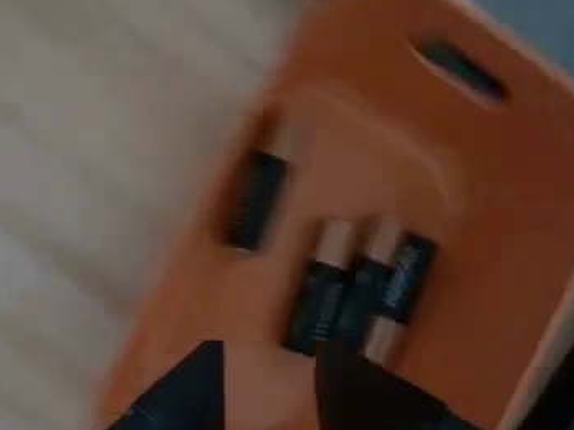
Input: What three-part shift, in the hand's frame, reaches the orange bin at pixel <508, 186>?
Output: 8.7 cm to the right; 2.0 cm up; 8.1 cm forward.
